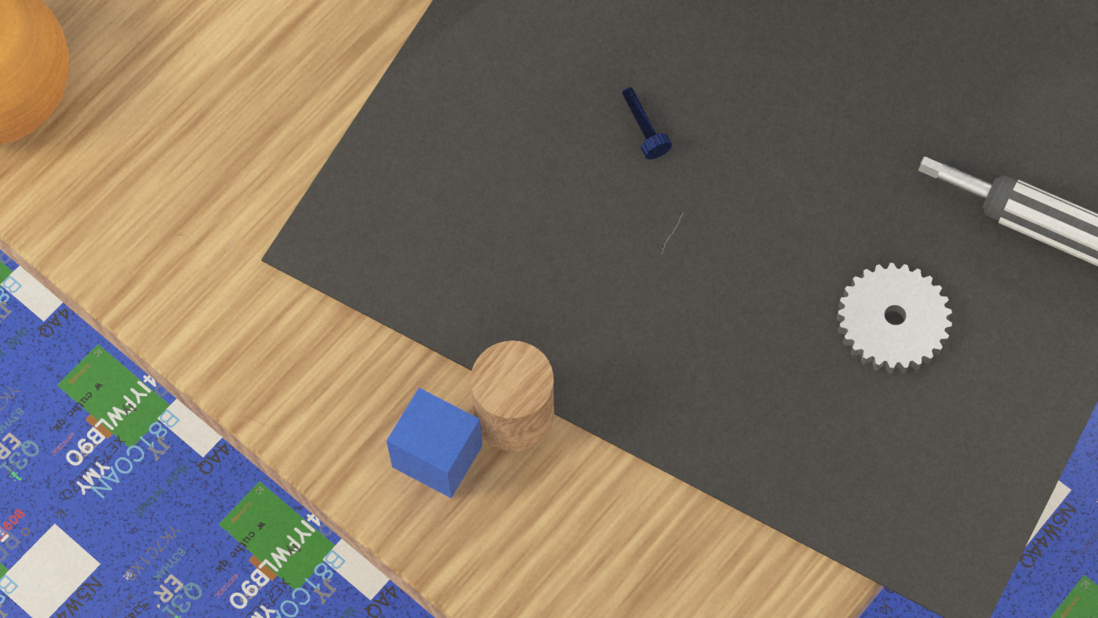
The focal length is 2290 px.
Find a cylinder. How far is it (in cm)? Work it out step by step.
Pixel: (513, 395)
Endpoints: (472, 396), (553, 396)
Span in the image = 553 - 472 = 81 px
Physical span ≈ 3.6 cm
Distance from the camera = focal length × physical span / span in the image = 2290 × 3.6 / 81 = 101.8 cm
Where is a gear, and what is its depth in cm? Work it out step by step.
Pixel: (885, 336)
Endpoints: (840, 299), (947, 337)
Span in the image = √((947 - 840)² + (337 - 299)²) = 114 px
Physical span ≈ 5.3 cm
Distance from the camera = focal length × physical span / span in the image = 2290 × 5.3 / 114 = 106.5 cm
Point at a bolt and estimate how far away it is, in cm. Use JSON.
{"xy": [653, 139], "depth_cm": 110.3}
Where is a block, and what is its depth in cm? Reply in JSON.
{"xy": [434, 442], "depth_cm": 102.2}
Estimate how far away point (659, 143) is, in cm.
110.2
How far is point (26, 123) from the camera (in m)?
1.085
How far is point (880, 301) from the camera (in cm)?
107.7
